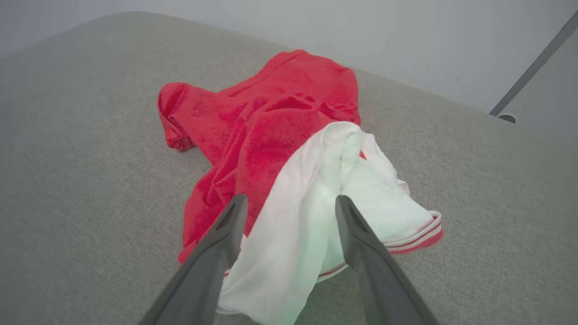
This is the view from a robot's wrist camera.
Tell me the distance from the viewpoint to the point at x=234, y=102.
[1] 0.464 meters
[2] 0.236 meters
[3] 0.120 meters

[2]

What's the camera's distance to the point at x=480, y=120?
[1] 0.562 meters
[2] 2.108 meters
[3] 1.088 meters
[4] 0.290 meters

[4]

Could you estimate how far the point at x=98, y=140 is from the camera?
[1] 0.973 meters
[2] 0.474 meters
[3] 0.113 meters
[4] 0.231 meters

[4]

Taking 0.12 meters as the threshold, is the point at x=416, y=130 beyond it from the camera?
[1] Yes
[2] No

[1]

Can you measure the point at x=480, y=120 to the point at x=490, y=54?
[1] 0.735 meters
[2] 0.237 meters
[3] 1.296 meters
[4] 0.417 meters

[2]

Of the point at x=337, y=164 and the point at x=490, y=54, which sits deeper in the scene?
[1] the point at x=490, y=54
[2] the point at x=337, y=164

[1]

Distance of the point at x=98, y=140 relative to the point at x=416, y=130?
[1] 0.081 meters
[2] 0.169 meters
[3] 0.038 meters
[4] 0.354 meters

[4]

